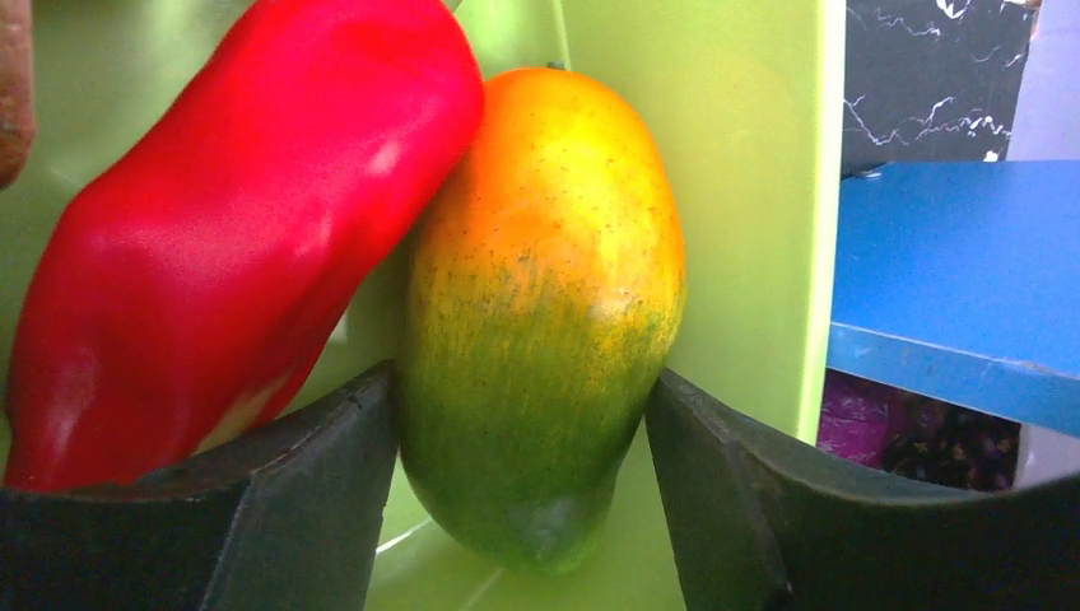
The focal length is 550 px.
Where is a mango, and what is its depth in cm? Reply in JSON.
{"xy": [541, 318], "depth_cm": 10.7}
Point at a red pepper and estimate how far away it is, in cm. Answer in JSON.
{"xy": [229, 242], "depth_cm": 7.9}
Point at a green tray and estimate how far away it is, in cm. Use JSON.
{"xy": [752, 191], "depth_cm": 11.8}
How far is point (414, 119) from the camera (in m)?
0.088
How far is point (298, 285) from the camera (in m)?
0.083
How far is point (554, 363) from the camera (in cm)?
11.0
